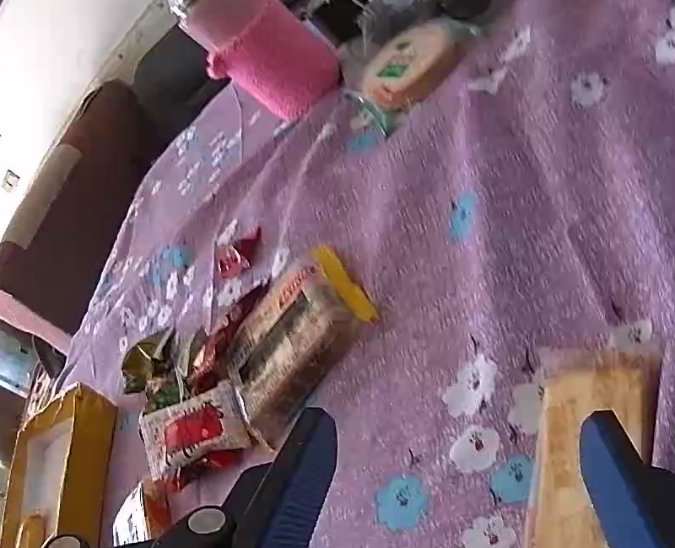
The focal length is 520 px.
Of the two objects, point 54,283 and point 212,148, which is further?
point 54,283

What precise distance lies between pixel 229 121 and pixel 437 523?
1.895 ft

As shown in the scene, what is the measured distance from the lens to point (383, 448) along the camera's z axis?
21.1 centimetres

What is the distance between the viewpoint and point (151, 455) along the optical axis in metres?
0.290

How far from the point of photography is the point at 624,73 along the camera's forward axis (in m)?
0.208

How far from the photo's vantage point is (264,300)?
1.007 ft

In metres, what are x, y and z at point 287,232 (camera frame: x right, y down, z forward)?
(-0.034, -0.028, 0.350)

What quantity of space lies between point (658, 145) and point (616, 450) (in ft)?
0.462

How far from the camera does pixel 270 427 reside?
26.4 cm

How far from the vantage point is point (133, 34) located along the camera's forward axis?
176.0 cm

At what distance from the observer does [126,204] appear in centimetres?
175.0

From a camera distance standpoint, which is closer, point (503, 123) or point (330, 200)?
point (503, 123)

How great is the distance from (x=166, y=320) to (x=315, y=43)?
27.9 centimetres

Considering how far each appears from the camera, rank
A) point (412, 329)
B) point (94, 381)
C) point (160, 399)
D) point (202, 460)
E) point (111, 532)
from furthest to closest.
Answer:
point (94, 381), point (111, 532), point (160, 399), point (202, 460), point (412, 329)

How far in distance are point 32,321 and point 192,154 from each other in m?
1.109

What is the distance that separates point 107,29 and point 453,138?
199.2 cm

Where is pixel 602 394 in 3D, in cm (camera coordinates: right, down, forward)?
(8.1, 3.8, 14.3)

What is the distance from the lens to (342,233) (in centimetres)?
31.6

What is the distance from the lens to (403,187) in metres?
0.283

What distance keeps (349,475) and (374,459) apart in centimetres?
1.5

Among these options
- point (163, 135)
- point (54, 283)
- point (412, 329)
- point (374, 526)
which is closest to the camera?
point (374, 526)

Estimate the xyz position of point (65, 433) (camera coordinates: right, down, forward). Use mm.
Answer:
(-327, 177, 528)

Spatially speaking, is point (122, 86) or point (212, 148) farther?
point (122, 86)
